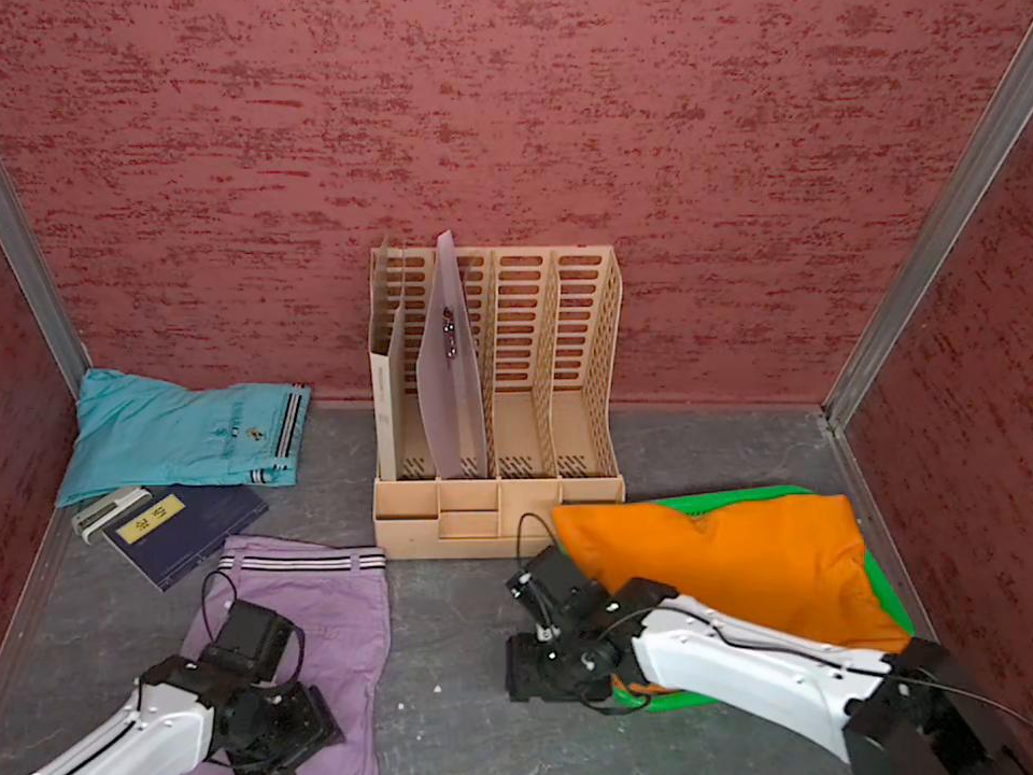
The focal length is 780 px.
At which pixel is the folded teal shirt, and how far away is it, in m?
(131, 433), 1.155 m
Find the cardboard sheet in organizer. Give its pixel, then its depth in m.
(387, 374), 0.873 m
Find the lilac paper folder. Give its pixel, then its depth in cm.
(453, 433), 119.1 cm
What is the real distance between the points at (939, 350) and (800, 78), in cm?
41.8
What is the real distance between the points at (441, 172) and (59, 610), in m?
0.74
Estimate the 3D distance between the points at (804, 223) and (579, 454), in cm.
42.7
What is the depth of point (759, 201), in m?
0.99
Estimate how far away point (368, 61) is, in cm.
85.8
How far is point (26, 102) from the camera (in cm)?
90.0
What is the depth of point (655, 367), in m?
1.22
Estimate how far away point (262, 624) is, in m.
0.71
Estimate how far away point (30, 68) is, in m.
0.87
